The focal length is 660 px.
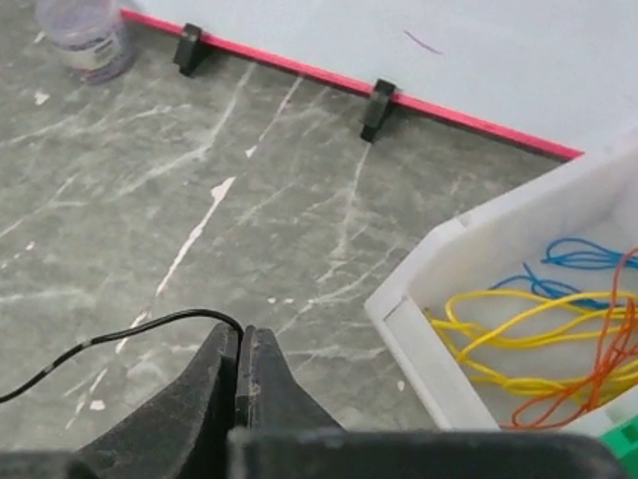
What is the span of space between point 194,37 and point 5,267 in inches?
8.36

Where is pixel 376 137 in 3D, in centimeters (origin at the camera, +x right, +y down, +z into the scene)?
(4.0, -7.2, 46.9)

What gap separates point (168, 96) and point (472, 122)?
22.5cm

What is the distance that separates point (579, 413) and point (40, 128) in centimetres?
41.6

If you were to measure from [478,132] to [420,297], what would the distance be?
0.499 feet

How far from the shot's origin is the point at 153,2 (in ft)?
1.650

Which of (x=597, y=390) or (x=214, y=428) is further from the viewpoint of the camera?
(x=597, y=390)

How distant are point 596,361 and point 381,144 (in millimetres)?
197

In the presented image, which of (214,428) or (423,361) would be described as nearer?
(214,428)

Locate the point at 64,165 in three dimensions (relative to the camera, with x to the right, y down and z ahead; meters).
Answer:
(-0.187, -0.054, 0.471)

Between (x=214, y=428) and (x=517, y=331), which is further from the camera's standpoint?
(x=517, y=331)

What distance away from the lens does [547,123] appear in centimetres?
42.0

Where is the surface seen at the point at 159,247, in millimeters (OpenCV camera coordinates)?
(-106, 6, 432)

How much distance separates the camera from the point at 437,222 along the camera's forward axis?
1.415 ft

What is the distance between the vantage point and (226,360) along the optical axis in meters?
0.115

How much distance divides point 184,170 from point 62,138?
10.3 cm

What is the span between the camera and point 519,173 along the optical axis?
44.7 cm

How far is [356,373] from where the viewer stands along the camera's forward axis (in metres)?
0.383

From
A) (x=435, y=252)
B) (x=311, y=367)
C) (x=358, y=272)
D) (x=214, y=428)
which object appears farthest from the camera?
(x=358, y=272)

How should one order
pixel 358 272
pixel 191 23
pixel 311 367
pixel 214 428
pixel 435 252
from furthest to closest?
pixel 191 23 → pixel 358 272 → pixel 311 367 → pixel 435 252 → pixel 214 428

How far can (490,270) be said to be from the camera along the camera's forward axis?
15.35 inches

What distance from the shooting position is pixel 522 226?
1.190ft

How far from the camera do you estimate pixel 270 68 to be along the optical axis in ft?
1.665
